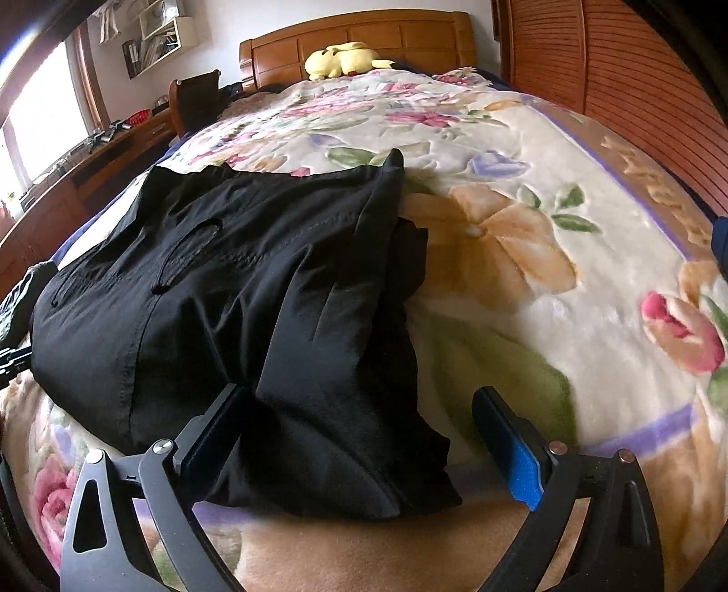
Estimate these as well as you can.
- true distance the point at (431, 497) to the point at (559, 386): 9.0 centimeters
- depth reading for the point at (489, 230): 19.7 centimeters
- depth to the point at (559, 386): 11.5 centimeters
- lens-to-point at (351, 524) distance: 8.9 centimeters
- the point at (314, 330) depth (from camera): 11.4 centimeters
